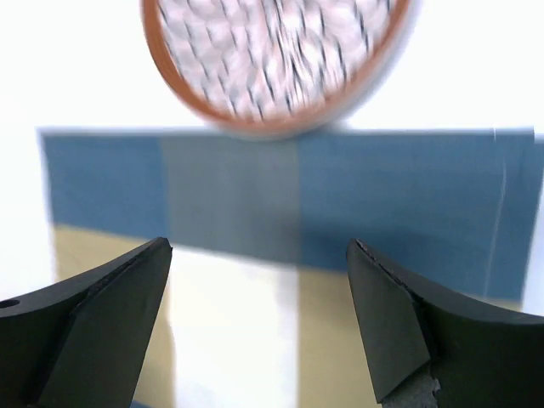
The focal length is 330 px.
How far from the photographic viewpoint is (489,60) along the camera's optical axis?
209 millimetres

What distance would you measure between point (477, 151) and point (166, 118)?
0.259m

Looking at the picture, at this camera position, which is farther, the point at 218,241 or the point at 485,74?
the point at 218,241

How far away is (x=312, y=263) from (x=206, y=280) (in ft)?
0.356

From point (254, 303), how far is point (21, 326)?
25.0cm

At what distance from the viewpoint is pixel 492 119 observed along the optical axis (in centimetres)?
21.3

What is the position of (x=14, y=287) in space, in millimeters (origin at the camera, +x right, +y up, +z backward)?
(-360, -110, -460)

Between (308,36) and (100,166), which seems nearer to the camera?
(308,36)

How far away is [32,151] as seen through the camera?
399 mm

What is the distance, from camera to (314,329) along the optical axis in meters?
0.283

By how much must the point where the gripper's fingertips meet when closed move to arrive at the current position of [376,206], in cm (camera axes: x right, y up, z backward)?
(8.5, 1.8, -9.9)

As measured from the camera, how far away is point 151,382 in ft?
1.220

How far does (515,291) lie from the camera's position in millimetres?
221

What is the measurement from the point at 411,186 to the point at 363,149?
0.044 m

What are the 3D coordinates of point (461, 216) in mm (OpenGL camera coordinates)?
(130, -5, -227)

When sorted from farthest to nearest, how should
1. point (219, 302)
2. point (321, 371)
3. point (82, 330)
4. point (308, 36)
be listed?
point (219, 302) → point (321, 371) → point (308, 36) → point (82, 330)

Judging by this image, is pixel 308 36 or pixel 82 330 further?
pixel 308 36

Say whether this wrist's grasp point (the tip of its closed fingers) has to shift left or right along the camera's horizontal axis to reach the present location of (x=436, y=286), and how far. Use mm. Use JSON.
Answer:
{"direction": "right", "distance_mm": 52}

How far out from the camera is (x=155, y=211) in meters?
0.334

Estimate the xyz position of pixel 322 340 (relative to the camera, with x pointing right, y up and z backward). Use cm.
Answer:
(4.3, -11.1, -28.2)

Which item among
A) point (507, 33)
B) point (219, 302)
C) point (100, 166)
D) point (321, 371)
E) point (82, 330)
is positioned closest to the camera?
point (82, 330)

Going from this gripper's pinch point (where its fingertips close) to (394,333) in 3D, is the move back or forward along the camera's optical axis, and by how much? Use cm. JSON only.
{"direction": "back", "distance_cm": 5.5}

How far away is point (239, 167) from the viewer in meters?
0.289

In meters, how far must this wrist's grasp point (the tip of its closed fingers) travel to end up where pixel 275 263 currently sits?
0.143

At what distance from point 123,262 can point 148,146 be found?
0.791 feet

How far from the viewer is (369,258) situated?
0.393ft
